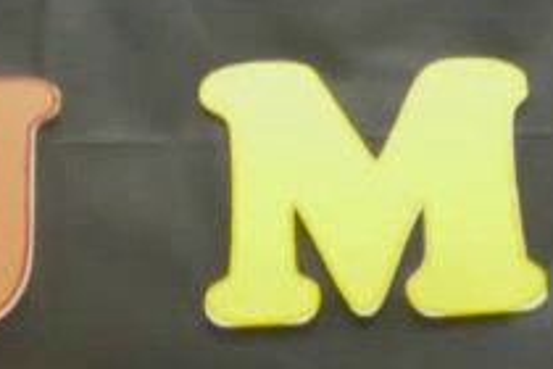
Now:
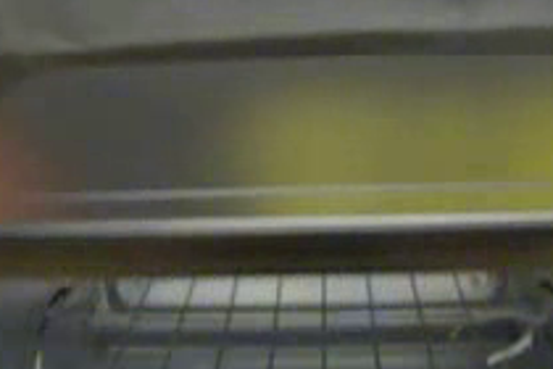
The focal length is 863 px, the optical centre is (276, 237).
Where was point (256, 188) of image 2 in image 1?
out of view
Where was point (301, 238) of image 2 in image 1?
out of view
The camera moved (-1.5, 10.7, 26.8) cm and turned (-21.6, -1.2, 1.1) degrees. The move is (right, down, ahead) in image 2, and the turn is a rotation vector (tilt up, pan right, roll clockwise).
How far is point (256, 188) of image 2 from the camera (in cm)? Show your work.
Match in image 1: out of view, so can't triangulate
Depth ~ 23.2 cm
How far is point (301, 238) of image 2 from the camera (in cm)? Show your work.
Match in image 1: out of view, so can't triangulate
Depth ~ 20.9 cm
